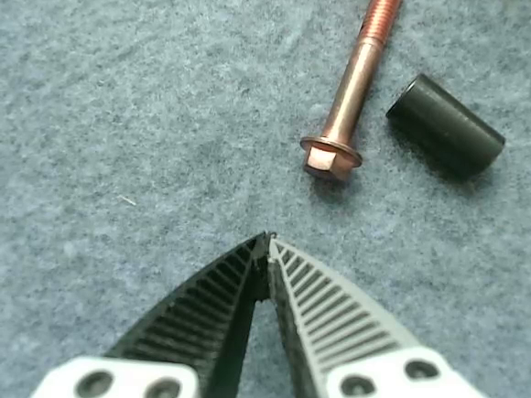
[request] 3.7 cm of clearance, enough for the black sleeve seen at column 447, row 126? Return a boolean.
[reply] True
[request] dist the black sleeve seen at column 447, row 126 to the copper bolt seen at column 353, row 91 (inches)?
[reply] About 1.2 in
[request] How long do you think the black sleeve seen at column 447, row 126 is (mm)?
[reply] About 34 mm
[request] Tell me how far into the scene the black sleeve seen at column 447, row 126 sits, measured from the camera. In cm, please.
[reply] About 12.7 cm
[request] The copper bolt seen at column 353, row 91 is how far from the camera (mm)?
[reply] About 134 mm
